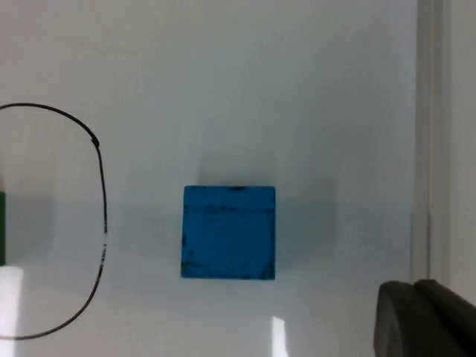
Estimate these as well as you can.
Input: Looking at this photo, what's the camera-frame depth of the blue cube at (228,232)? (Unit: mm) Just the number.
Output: 238
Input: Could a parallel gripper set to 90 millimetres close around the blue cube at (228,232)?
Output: Yes
